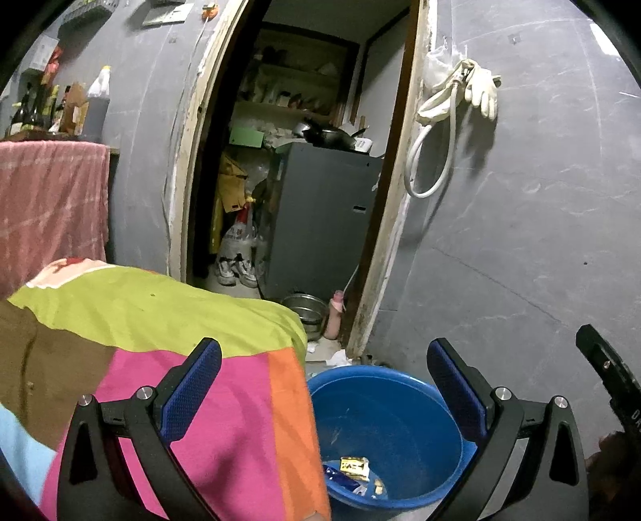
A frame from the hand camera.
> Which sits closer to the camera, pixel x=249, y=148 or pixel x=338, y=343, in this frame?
pixel x=338, y=343
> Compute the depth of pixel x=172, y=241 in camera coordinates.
65.1 cm
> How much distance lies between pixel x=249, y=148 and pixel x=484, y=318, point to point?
177.6 cm
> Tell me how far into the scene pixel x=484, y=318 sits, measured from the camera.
55.8 cm
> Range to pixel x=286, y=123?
169.6 cm
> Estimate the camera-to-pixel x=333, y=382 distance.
36.5 cm
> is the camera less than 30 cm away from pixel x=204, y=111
no
